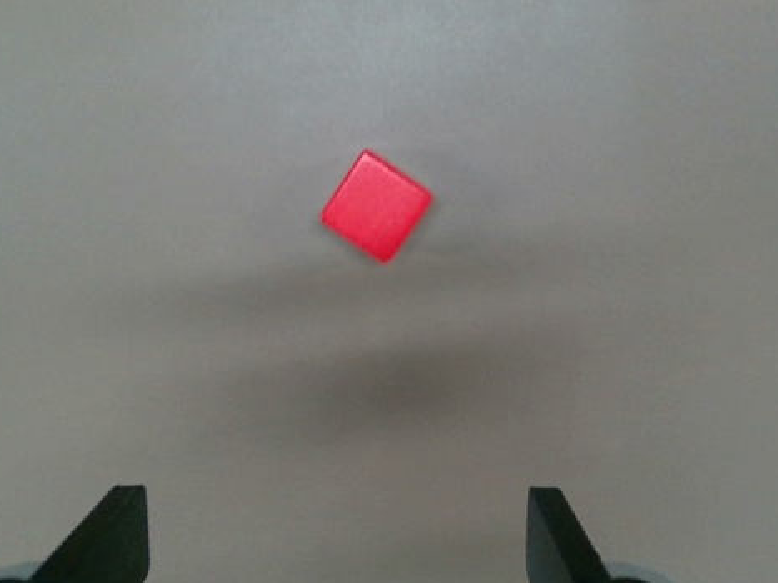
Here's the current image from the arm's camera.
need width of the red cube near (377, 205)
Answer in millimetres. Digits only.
48
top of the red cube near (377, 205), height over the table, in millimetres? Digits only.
49
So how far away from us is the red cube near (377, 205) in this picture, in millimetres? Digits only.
369
